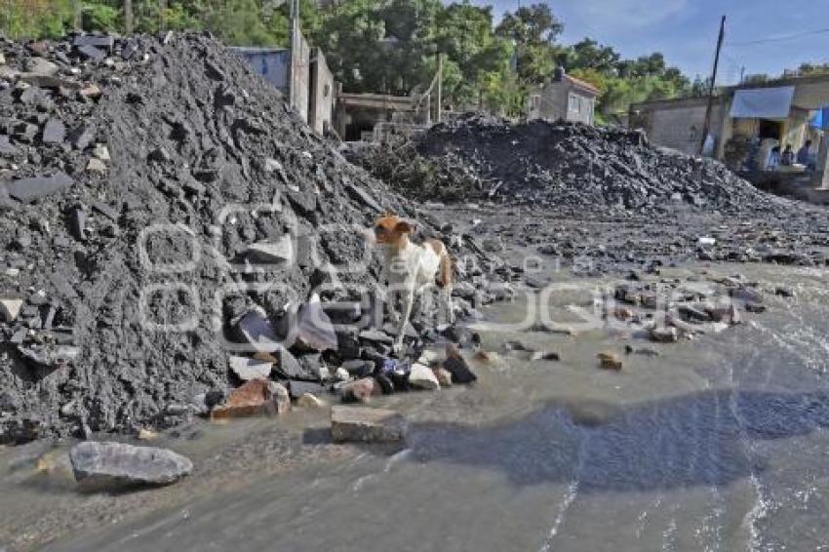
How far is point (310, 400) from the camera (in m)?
4.609
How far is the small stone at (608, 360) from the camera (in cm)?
575.8
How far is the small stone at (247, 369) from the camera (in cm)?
473.0
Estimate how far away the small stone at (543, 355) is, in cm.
593.8
